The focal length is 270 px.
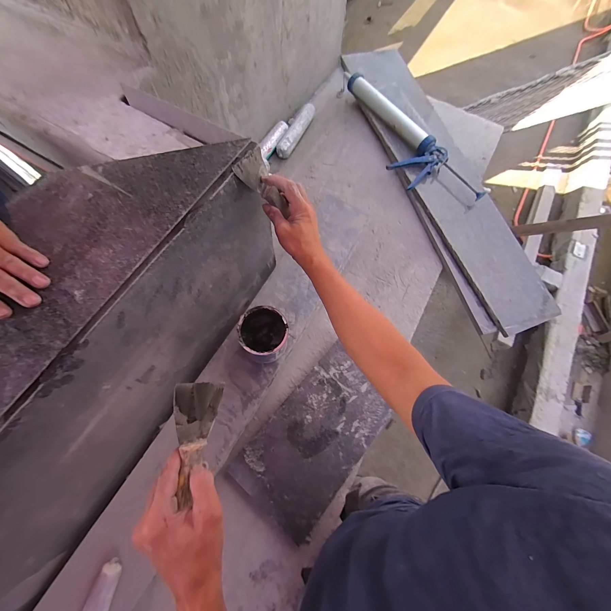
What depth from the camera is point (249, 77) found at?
0.771 meters

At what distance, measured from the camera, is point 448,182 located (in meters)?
0.944

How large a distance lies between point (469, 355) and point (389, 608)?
1614mm

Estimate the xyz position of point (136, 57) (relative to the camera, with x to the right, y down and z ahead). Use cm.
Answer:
(-33.1, -48.6, 52.9)

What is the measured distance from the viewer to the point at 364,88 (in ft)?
3.290

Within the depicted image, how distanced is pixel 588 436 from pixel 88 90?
2.415 metres

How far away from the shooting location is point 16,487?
333 mm

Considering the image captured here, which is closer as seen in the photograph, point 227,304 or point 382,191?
point 227,304

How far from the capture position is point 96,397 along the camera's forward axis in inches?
14.87

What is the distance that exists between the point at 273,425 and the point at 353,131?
1.097 m

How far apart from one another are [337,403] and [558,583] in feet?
1.757

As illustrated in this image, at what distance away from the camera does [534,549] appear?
0.161 m

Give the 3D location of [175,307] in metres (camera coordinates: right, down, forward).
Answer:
(-0.213, 0.003, 0.442)

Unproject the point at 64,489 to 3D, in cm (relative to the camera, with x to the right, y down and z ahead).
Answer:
(-38.1, 29.1, 42.7)

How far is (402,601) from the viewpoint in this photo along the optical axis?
20.6 centimetres

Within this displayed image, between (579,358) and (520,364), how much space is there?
48.4 cm

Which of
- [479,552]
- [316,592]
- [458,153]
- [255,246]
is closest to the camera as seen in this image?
[479,552]

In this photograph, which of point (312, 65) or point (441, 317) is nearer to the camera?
point (312, 65)

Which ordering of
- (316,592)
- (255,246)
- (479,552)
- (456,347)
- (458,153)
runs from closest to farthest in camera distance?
(479,552) → (316,592) → (255,246) → (458,153) → (456,347)

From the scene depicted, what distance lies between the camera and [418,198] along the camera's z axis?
910 millimetres

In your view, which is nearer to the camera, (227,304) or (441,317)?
(227,304)

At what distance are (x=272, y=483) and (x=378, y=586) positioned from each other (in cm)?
40.8

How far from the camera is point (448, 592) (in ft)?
0.585
